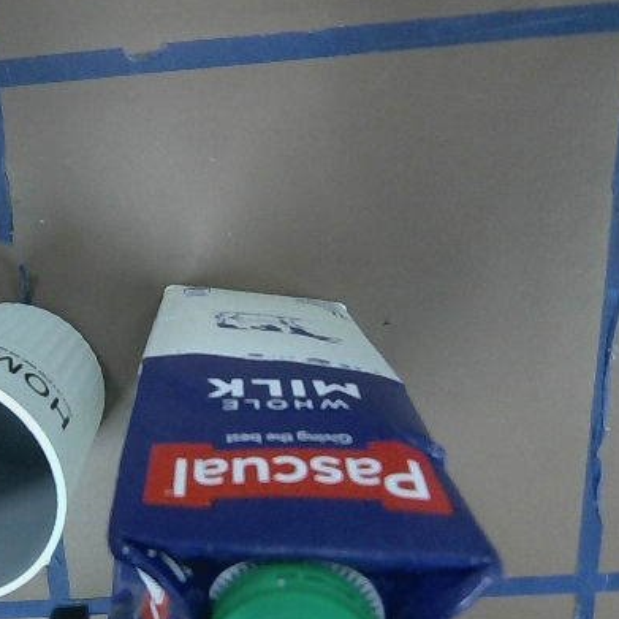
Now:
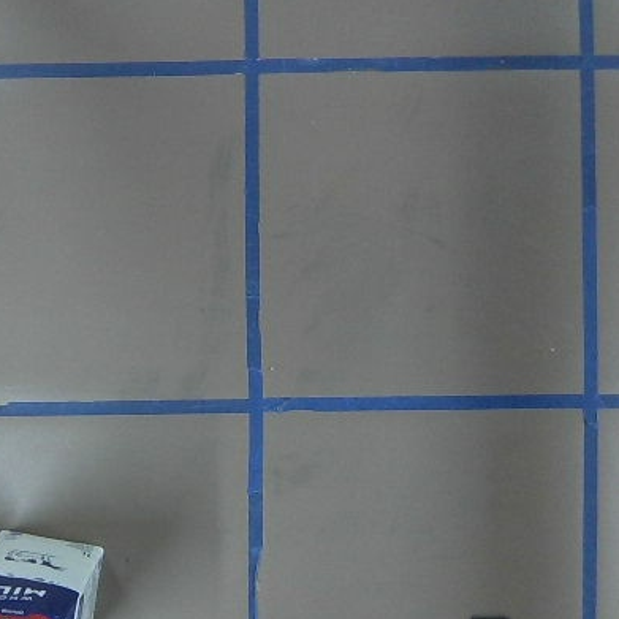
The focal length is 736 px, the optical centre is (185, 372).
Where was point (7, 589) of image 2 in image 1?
[274, 386]
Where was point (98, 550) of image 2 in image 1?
[342, 308]
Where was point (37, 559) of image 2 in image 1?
[277, 325]
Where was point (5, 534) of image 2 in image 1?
[179, 290]
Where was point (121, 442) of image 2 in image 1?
[377, 108]
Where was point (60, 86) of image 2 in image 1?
out of view
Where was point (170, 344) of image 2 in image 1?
out of view
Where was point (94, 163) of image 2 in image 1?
out of view
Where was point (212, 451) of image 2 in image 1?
[552, 114]
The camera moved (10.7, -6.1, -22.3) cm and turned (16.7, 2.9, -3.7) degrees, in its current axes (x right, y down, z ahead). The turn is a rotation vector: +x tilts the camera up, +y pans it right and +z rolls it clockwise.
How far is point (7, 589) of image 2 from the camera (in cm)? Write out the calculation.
Same point in image 1: (274, 386)
Lens distortion: small
With the camera's turn undone = (274, 386) rotated by (-16.7, -2.9, 3.7) degrees = (231, 612)
Parallax in x = 231 - 7 = 224 px
Pixels from centre = 231 - 185 = 46 px
Depth = (focal length * move right - pixels from centre * move ahead) / parallax = (736 * 10.7 - 46 * (-22.3)) / 224 = (7875.2 - (-1025.8)) / 224 = 8901 / 224 = 39.7 cm
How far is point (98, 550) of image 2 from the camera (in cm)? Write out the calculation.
Same point in image 1: (342, 308)
Lens distortion: small
With the camera's turn undone = (342, 308) rotated by (-16.7, -2.9, 3.7) degrees = (303, 534)
Parallax in x = 303 - 98 = 205 px
Pixels from centre = 303 - 185 = 118 px
Depth = (focal length * move right - pixels from centre * move ahead) / parallax = (736 * 10.7 - 118 * (-22.3)) / 205 = (7875.2 - (-2631.4)) / 205 = 10506.6 / 205 = 51.3 cm
